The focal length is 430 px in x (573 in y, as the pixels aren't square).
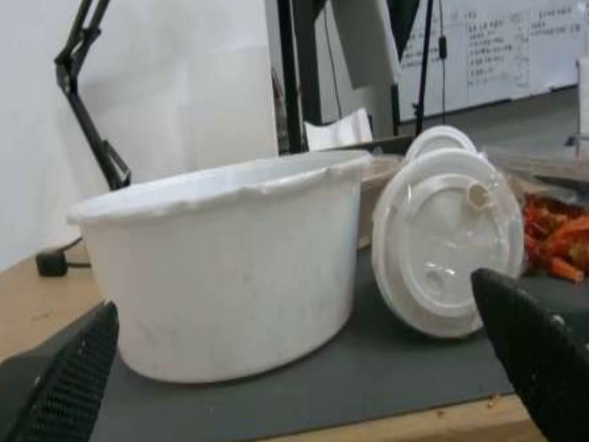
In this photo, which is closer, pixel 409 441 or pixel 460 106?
pixel 409 441

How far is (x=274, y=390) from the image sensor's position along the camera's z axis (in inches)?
9.54

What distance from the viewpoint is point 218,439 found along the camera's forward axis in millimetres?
206

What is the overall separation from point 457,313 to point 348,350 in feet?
0.219

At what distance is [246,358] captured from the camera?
253mm

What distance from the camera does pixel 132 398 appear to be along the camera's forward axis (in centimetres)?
25.2

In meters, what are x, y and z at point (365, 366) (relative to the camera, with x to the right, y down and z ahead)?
(0.042, 0.065, 0.253)

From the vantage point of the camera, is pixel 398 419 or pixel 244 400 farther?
pixel 244 400

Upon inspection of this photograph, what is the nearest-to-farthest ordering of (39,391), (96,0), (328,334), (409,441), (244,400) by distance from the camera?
1. (39,391)
2. (409,441)
3. (244,400)
4. (328,334)
5. (96,0)

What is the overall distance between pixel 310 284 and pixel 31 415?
0.196 m

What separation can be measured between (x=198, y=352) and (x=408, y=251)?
134mm

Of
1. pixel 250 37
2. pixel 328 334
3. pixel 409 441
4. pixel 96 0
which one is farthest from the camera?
pixel 250 37

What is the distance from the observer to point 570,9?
2.687 m

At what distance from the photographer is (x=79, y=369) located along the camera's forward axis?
0.090 metres

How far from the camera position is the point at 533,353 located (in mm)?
96

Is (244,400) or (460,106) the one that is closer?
(244,400)

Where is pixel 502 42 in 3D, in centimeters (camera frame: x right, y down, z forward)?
(121.1, -77.6, 267.1)

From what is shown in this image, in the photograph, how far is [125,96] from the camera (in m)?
0.792

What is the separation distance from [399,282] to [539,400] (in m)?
0.170

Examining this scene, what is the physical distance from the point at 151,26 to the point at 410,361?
701 millimetres

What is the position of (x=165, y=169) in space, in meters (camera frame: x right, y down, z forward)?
(-0.249, -0.074, 0.817)

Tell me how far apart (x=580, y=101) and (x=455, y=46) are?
721 millimetres

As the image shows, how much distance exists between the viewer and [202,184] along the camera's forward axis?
42.1 centimetres
